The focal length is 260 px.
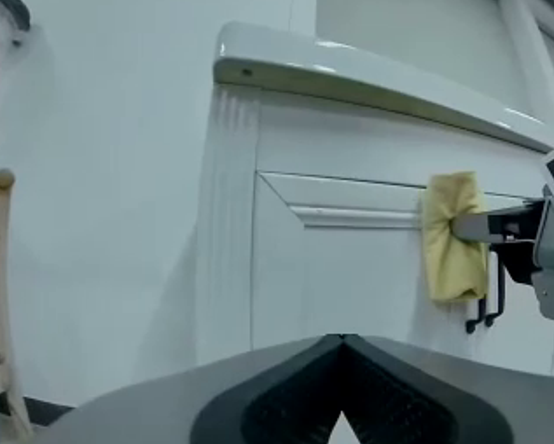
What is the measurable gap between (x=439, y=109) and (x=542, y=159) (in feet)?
0.53

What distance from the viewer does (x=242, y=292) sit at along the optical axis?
0.801 feet

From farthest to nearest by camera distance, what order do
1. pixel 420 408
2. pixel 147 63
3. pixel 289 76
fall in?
pixel 147 63, pixel 289 76, pixel 420 408

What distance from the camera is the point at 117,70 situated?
726 millimetres

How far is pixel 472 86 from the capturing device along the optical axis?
1081 millimetres

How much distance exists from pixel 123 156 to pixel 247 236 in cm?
64.9

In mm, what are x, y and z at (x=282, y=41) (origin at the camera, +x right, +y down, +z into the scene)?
(-2, -178, 230)

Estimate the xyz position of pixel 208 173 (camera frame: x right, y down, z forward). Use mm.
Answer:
(-65, -44, 248)

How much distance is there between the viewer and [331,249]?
26.3 cm

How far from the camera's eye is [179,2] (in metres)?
0.76

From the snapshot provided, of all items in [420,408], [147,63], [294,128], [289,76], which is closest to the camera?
[420,408]

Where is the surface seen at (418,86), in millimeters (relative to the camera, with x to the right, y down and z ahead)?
(160, -160, 254)

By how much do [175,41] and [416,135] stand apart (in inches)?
33.18

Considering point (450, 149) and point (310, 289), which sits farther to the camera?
point (450, 149)

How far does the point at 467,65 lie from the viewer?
3.596 ft

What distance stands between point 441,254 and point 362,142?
0.526ft

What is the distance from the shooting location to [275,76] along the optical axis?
9.54 inches

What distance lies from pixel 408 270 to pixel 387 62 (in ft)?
0.80

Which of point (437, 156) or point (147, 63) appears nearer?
point (437, 156)

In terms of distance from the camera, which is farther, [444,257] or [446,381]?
[444,257]

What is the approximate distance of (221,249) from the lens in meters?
0.24

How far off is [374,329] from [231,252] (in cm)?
17.0

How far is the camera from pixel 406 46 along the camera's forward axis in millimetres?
1042
